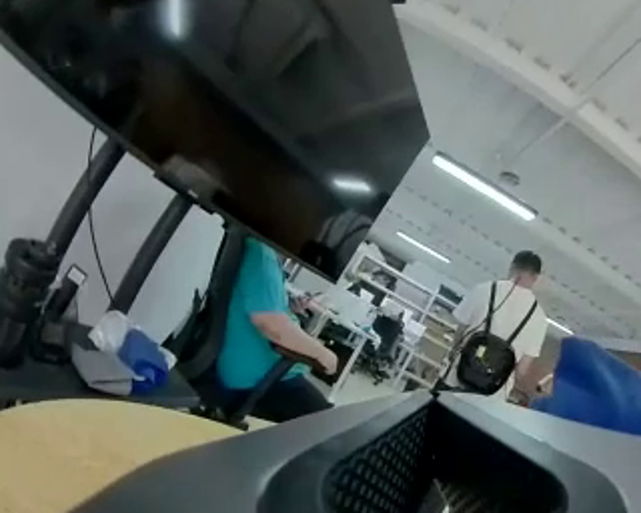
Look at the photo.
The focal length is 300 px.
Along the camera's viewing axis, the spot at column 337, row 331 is 11.4 ft out.
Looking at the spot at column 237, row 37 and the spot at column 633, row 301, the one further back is the spot at column 633, row 301.
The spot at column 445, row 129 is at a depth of 9.1 ft.
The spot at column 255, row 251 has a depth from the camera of 3.8 ft.
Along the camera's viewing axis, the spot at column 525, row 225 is 10.5 ft out.
